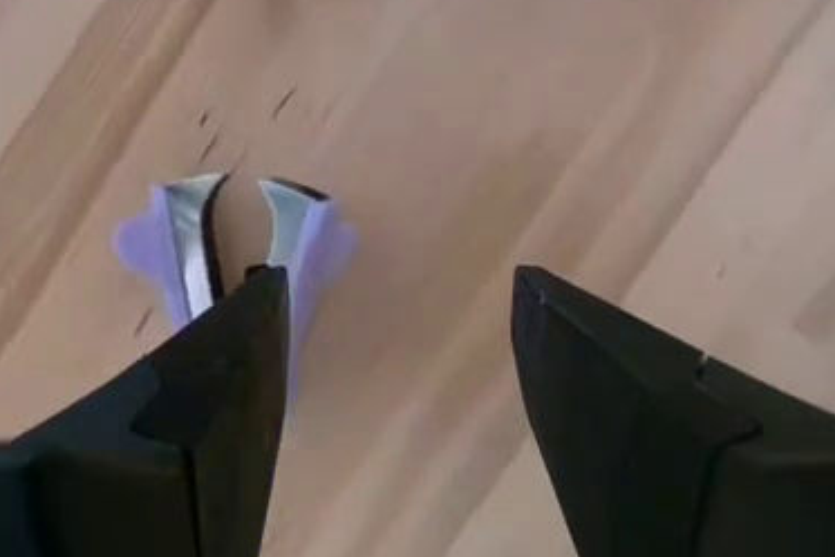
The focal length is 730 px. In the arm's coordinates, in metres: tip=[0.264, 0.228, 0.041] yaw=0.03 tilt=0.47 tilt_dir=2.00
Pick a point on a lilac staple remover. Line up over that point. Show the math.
Lilac staple remover: pixel (193, 244)
Spot straight below the gripper: (432, 285)
Error right in the picture ~ -0.049 m
Error up in the picture ~ 0.008 m
Picture right, in the arm's axes = (cos(yaw), sin(yaw)) = (cos(0.03), sin(0.03)) = (1.000, 0.030)
Picture up, in the arm's axes = (-sin(yaw), cos(yaw)) = (-0.030, 1.000)
Move = error right * picture right + error up * picture up = -0.049 * (1.000, 0.030) + 0.008 * (-0.030, 1.000) = (-0.049, 0.007) m
Goal = tip + move = (0.264, 0.228) + (-0.049, 0.007) = (0.215, 0.235) m
Distance to move = sqrt((-0.049)**2 + 0.007**2) = 0.049 m
Lined up before the move (within 0.02 m)? 0.049 >= 0.02, so no
